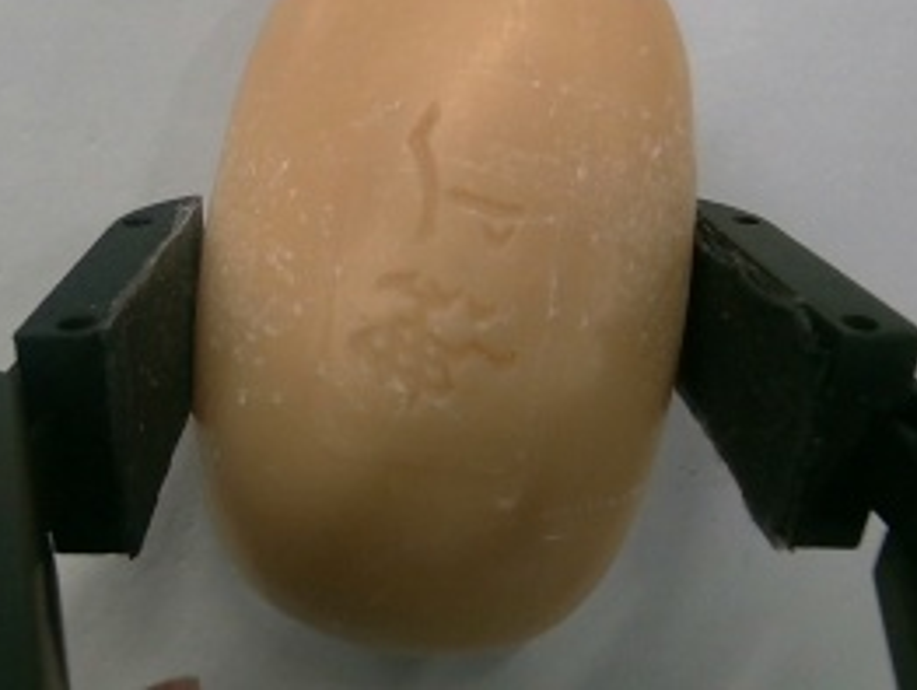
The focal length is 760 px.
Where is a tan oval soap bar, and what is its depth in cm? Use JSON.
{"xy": [442, 278], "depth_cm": 7.8}
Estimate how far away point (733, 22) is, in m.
0.114
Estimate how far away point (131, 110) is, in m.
0.114
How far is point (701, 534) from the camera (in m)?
0.110
